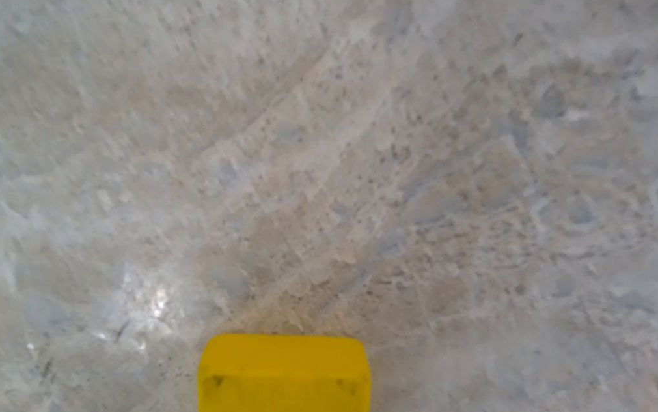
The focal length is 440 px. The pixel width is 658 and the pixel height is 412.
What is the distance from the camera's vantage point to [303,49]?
7.4 cm

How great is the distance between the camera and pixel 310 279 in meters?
0.080

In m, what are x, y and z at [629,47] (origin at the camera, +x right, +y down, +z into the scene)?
(0.046, -0.022, 0.077)

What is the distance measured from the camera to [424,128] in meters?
0.077

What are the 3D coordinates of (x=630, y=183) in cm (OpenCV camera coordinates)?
(5.0, -0.3, 8.0)

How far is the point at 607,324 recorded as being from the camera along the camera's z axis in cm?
8.4

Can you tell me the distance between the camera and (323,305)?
8.1 centimetres

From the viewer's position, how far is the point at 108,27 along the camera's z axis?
7.2cm

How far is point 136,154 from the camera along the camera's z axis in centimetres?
7.5

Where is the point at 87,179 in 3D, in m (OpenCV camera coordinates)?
(-0.043, -0.004, 0.075)

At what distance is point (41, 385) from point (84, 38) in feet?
0.204

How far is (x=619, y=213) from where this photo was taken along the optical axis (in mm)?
81

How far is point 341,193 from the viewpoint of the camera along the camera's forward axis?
0.078 meters

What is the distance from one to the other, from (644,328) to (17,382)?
0.396 feet

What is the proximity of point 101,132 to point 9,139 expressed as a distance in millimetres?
17
